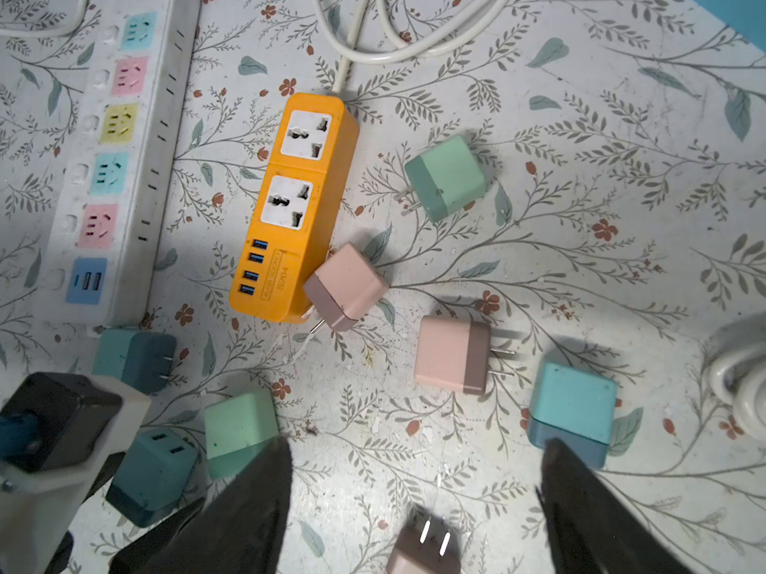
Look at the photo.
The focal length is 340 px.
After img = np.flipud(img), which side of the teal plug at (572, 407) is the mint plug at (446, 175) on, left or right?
Left
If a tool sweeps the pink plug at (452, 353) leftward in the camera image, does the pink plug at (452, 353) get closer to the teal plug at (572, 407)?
No
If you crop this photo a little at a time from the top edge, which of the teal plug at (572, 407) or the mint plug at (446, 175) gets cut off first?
The mint plug
